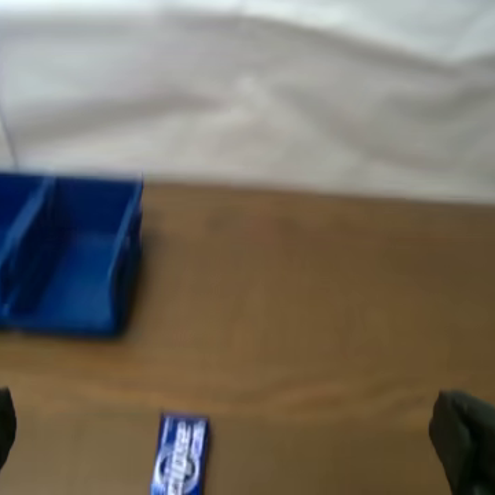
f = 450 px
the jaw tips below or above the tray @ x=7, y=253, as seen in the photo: below
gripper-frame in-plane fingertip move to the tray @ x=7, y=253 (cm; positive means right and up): (-19.1, -10.7)
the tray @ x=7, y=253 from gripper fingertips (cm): 33.7
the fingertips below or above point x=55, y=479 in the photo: above
